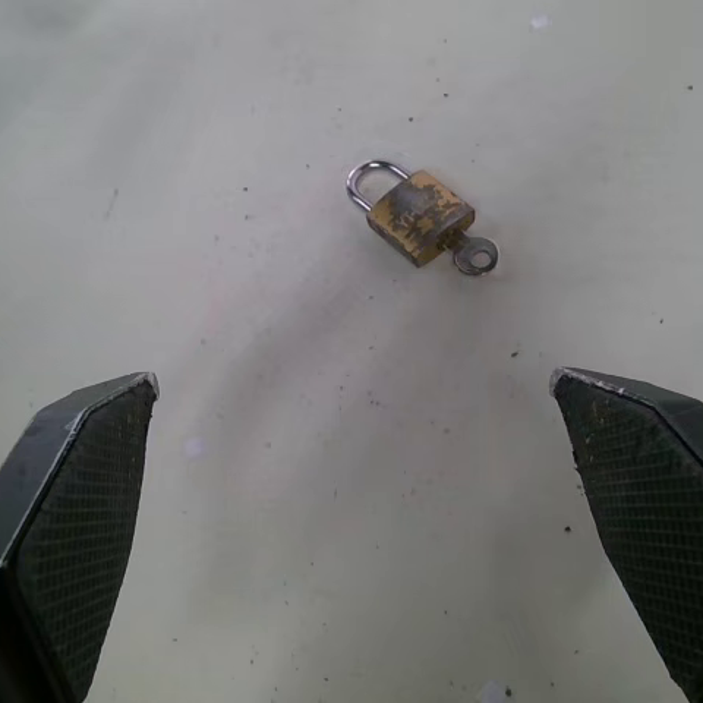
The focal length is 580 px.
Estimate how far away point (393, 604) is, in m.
0.124
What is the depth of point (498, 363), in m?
0.142
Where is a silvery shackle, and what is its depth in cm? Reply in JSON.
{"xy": [366, 179], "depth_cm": 17.9}
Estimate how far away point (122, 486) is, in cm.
8.3
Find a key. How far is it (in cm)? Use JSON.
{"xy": [475, 257], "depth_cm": 15.6}
